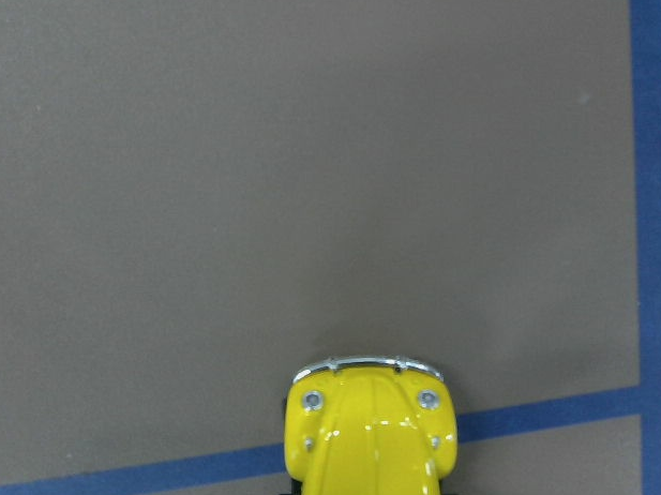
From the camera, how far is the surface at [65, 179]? Approximately 14.1 cm.
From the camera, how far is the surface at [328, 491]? Approximately 11.9 cm.
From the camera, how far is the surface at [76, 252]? Approximately 14.4 cm.
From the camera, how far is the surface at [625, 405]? Approximately 16.5 cm.
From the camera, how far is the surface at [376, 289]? Approximately 15.3 cm.
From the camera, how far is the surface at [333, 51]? Approximately 14.1 cm.
